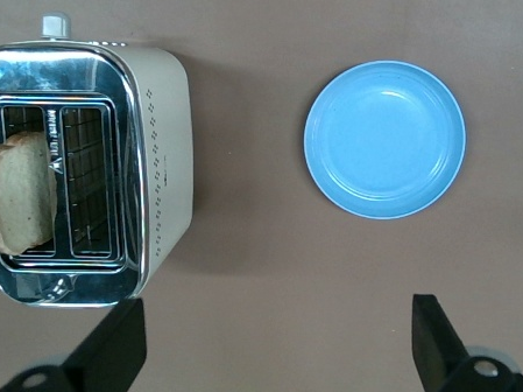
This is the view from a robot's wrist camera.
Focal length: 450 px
- What's the left/right, up/down, in/out move that gets the jaws onto the blue plate at pixel (384, 137) (inches)? A rough figure will do. Format: JSON Count right and down and forward as positive.
- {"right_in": 4, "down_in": -1, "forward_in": 16}
- Please estimate how far the slice at pixel (12, 189) lies ahead of the gripper tips along its pointing axis. Answer in inches. A rough figure will do. Format: JSON
- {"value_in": 9}
- Looking at this frame, should the TCP go left to align with the slice at pixel (12, 189)? Format: JSON
- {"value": true}
- In this picture, the toaster at pixel (108, 102) is left of the gripper or right? Format: JSON
- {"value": "left"}
